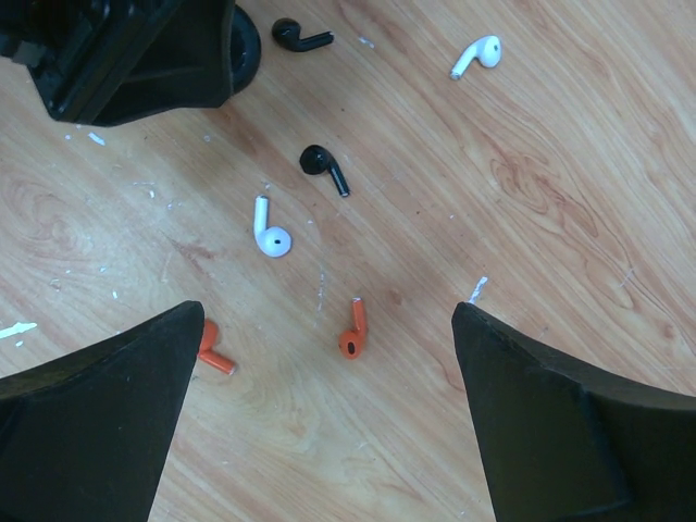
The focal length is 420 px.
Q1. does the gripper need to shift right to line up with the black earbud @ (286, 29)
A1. No

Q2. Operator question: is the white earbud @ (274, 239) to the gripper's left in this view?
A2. Yes

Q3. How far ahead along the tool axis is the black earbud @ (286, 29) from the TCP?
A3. 15.1 cm

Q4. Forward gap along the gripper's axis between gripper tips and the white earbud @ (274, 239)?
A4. 6.6 cm

